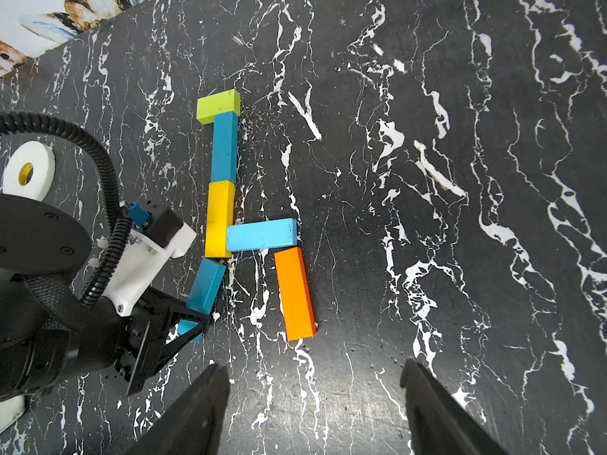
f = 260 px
**what is distance of point (276,211) to the camera
In cm, please. Round it. Spell it out.**
thirty-one centimetres

**At what distance from the camera does point (532,159) appear (cm)? Round it. Spell it out.**
twenty-two centimetres

**Which has the larger distance to the camera, point (530,50) or point (261,19)?**
point (261,19)

**Estimate, in the real 3D scene, the distance from point (532,159) to point (363,306). In cm, please. Round it. Spell it out.**
twenty centimetres

**depth from camera for point (112,72)
In cm, please. Round it. Spell it out.**
forty-eight centimetres

